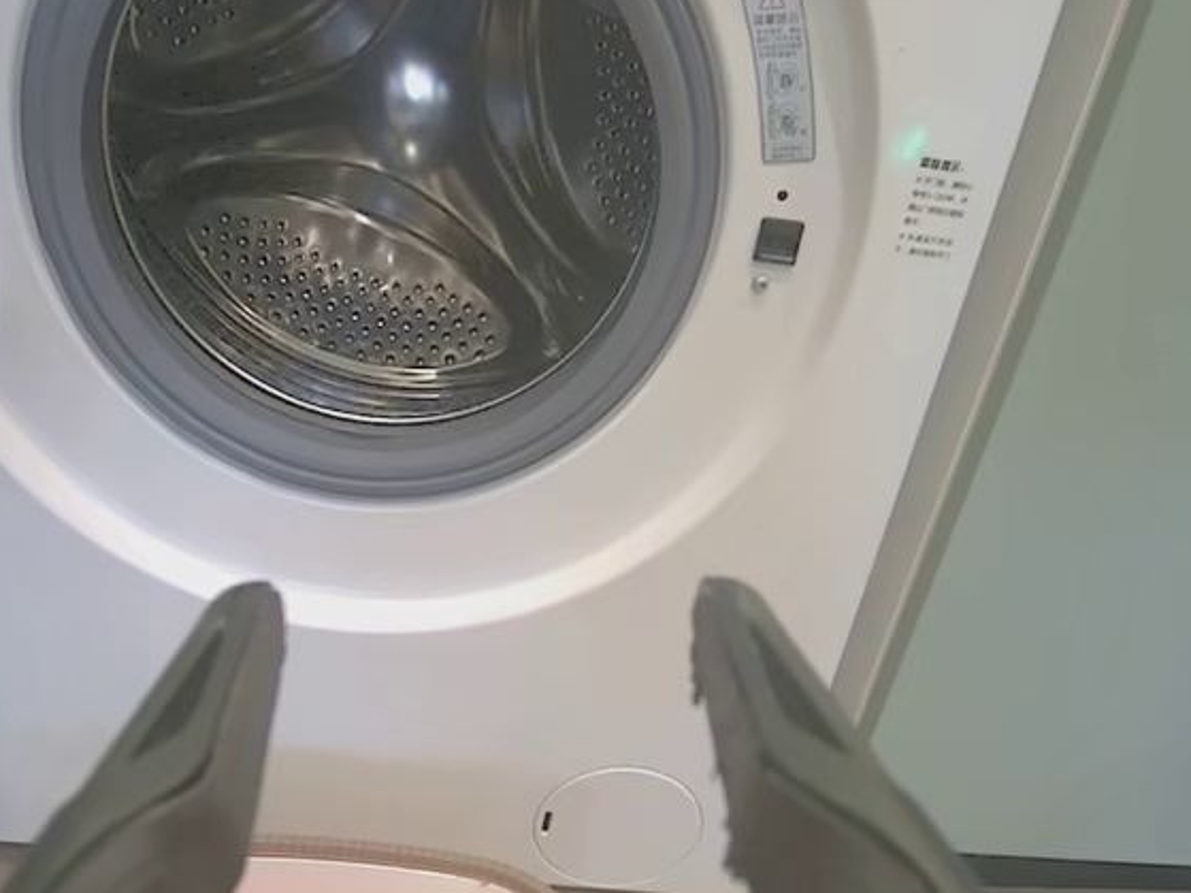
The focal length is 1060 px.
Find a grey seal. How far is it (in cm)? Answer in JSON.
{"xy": [373, 465], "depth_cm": 58.8}
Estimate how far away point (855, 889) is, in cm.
7.1
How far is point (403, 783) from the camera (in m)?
0.676
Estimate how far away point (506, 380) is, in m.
0.558
